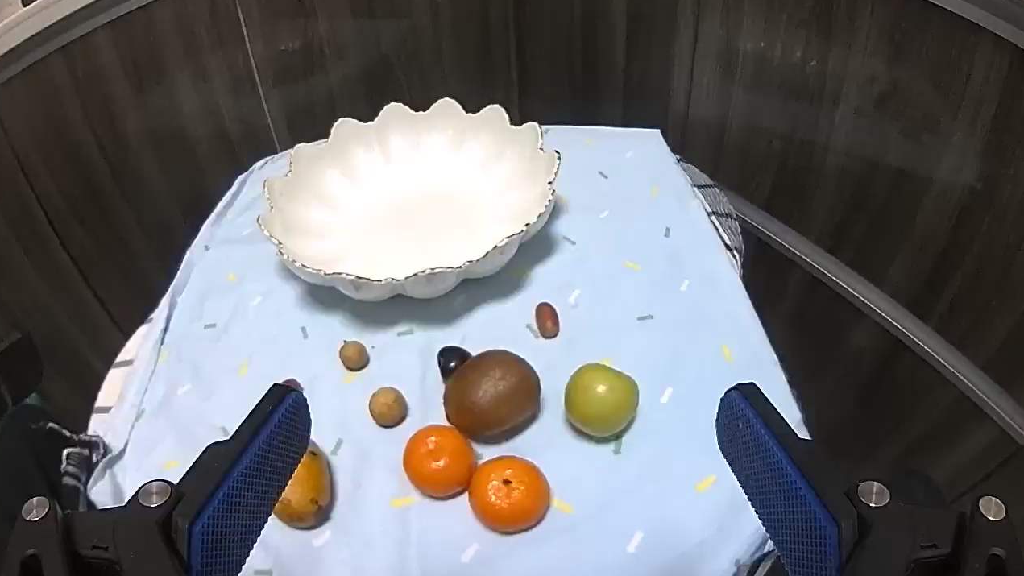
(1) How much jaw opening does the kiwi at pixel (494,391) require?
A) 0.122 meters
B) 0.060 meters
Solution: B)
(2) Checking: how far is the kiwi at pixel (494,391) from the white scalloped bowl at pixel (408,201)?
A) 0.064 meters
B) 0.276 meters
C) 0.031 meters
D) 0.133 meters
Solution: B)
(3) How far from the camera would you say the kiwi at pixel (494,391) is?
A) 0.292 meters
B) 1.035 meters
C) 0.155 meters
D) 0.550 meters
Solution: A)
